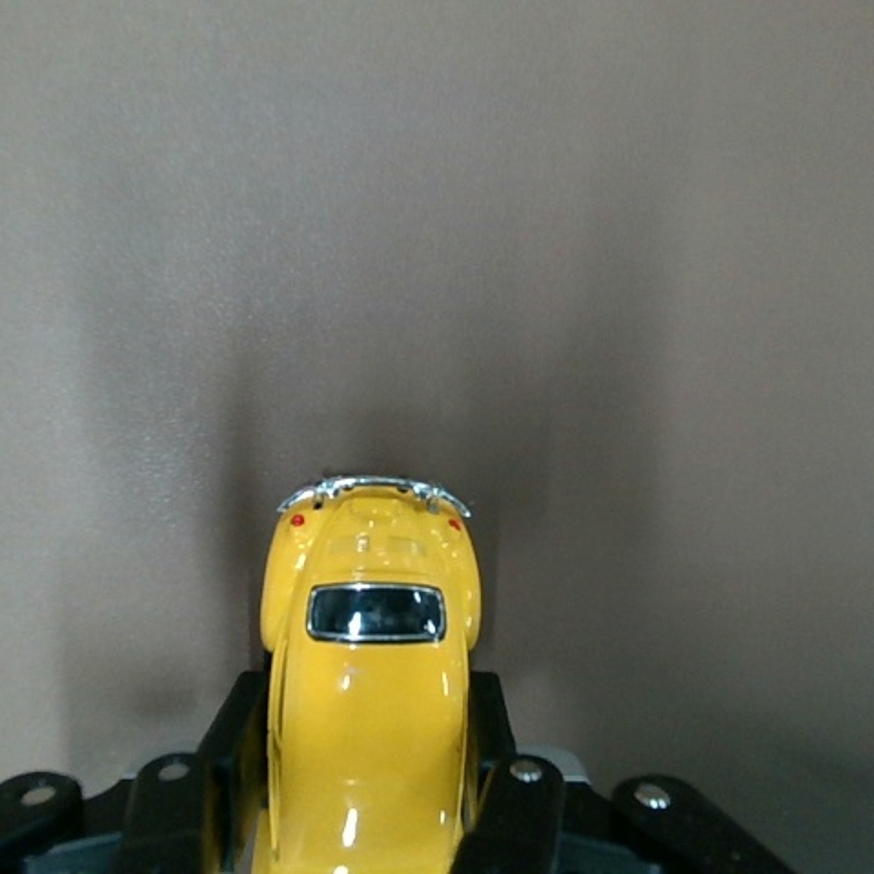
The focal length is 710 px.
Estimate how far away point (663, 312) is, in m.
0.159
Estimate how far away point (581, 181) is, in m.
0.154
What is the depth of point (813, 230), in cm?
16.2
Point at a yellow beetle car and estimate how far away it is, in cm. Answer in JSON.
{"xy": [370, 621], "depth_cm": 13.3}
